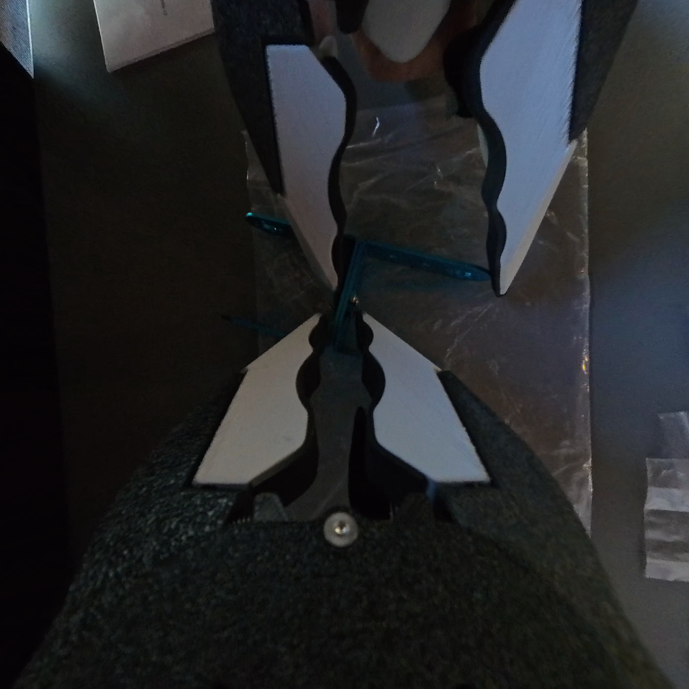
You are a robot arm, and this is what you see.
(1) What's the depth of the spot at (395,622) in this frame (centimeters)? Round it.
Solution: 4
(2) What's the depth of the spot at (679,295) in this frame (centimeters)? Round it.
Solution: 14
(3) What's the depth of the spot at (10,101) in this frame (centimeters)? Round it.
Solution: 18
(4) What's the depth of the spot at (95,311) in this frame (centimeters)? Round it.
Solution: 19
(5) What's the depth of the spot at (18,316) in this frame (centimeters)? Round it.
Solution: 17
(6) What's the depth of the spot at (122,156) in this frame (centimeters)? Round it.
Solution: 18
